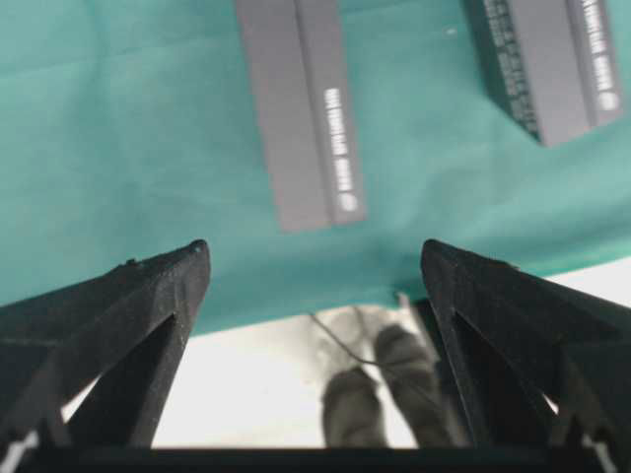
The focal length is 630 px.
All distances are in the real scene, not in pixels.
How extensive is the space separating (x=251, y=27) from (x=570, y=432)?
0.27 metres

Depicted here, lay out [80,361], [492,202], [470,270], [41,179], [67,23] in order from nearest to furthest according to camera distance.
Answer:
1. [80,361]
2. [470,270]
3. [67,23]
4. [41,179]
5. [492,202]

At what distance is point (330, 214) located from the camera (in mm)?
365

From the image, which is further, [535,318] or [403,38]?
[403,38]

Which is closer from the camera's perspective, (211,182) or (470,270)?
(470,270)

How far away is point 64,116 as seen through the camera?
1.344 feet

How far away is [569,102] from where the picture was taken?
0.35 m

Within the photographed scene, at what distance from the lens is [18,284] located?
46.4 cm

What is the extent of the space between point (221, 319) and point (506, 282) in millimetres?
400

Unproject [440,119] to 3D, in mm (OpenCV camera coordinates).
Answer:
(96, -80, 446)

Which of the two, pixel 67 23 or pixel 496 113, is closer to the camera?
pixel 67 23

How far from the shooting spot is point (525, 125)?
1.253 feet

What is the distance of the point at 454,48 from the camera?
42.3 cm

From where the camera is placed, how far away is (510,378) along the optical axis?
12.9cm

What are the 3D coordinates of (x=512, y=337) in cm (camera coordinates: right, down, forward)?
(3.4, 1.7, 10.4)

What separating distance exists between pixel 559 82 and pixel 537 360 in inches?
11.62

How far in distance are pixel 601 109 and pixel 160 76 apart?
27.0 centimetres

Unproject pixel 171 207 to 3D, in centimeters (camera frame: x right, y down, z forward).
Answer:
(-9.6, -1.8, 45.2)

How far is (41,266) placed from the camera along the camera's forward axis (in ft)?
1.51

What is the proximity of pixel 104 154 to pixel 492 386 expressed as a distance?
0.35 metres

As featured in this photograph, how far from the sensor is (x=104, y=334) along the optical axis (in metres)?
0.11

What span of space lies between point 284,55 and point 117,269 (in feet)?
0.69

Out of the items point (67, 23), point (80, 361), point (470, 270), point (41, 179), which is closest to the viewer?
point (80, 361)
